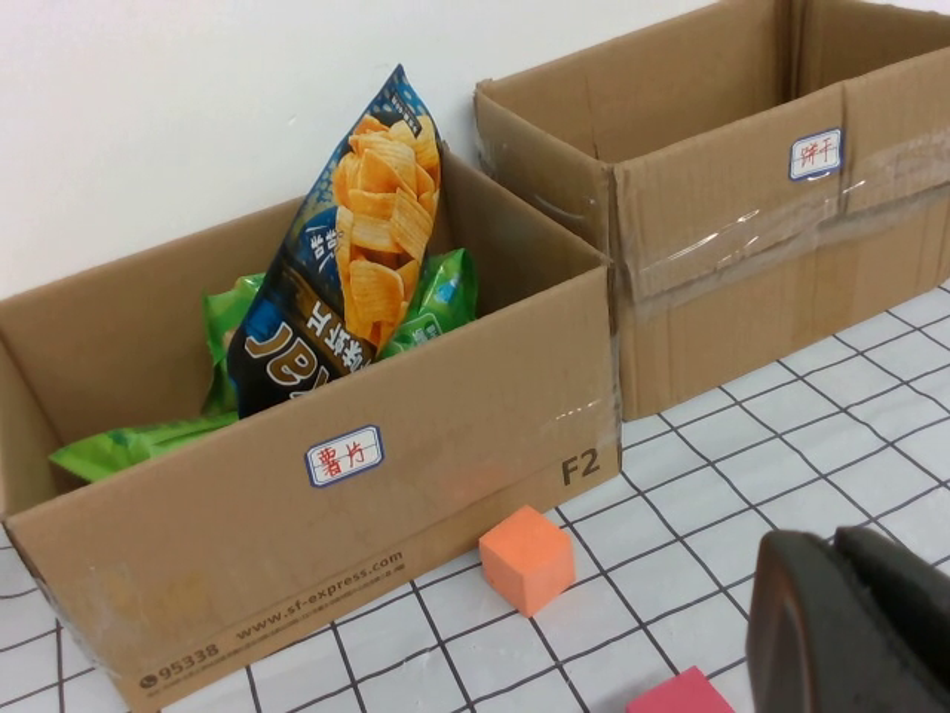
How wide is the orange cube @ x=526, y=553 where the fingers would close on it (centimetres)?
5.0 cm
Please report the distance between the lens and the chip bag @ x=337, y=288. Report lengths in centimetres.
45.7 cm
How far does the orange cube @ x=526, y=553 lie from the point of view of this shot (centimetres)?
47.0 cm
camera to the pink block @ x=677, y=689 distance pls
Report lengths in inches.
15.5 in
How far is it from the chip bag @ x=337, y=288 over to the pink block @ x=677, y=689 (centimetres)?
24.9 cm
